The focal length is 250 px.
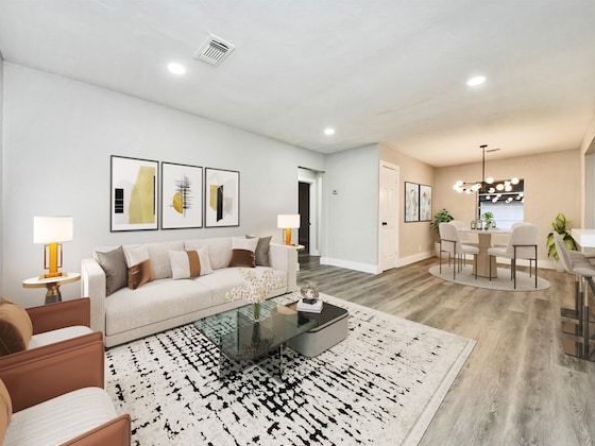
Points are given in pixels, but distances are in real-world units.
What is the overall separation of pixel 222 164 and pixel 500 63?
3.69 m

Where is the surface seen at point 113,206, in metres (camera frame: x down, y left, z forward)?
(-0.20, 2.26, 3.17)

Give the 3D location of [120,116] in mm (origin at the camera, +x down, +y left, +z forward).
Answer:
(-1326, 2195, 3209)

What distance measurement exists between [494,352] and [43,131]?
4.97m

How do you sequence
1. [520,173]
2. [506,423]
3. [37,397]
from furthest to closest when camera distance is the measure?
[520,173]
[506,423]
[37,397]

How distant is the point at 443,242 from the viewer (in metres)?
5.20

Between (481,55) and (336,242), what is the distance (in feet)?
13.8

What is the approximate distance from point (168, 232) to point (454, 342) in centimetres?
368

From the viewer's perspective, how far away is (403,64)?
2496 millimetres

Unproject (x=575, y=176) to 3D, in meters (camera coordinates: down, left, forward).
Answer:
(-0.99, -5.99, 5.38)

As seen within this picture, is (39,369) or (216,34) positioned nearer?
(39,369)

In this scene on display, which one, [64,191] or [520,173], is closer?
[64,191]

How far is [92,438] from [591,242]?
137 inches

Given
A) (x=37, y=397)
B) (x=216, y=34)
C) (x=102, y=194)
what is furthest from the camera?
(x=102, y=194)

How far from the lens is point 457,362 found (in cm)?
210

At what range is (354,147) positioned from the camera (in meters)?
5.54

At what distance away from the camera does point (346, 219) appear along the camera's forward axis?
18.9ft

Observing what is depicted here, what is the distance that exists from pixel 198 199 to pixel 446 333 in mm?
3633

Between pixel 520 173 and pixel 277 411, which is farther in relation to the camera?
pixel 520 173

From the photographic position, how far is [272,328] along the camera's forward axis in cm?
205

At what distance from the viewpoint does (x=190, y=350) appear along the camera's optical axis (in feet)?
7.47

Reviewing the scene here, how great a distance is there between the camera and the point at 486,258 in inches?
189

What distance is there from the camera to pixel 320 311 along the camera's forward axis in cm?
238
